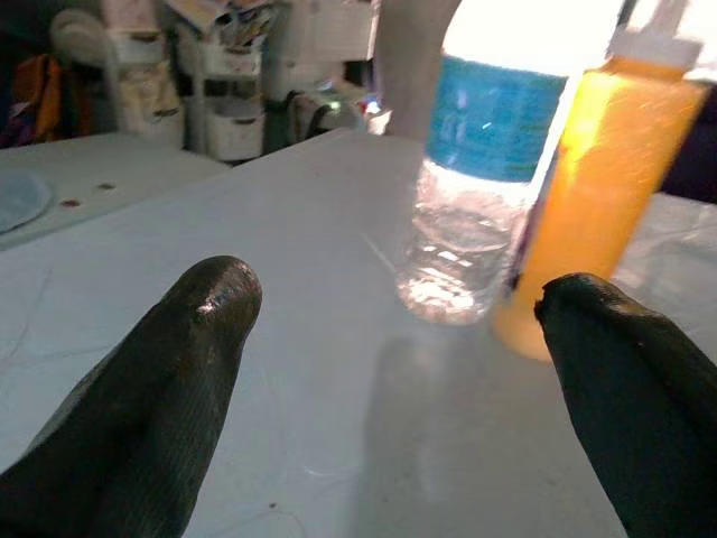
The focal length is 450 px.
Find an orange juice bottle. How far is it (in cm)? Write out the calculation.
Location: (633, 112)
Opposite edges: (558, 153), (648, 201)
Span in pixels = √((648 - 558)² + (201 - 153)²) = 102 px
Real span ≈ 4.5 cm
Distance from the camera = focal length · real span / span in pixels = 450 · 4.5 / 102 = 19.9 cm
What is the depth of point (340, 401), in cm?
18.6
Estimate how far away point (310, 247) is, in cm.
30.9
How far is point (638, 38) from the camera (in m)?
0.18
